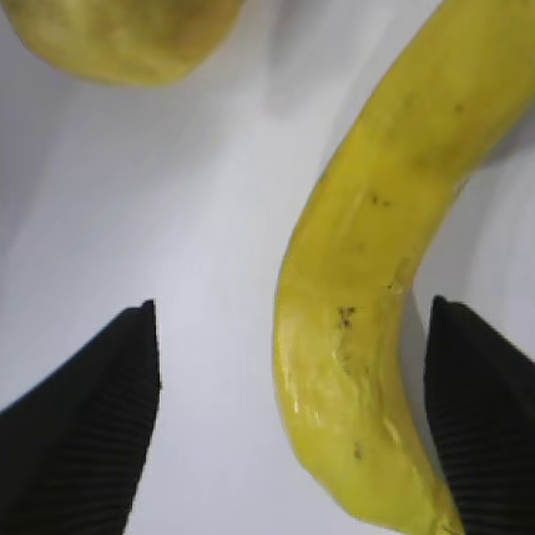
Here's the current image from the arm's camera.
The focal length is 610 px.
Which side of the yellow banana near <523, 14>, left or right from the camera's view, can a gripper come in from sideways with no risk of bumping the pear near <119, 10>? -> right
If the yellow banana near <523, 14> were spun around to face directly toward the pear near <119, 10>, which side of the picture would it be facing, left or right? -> left
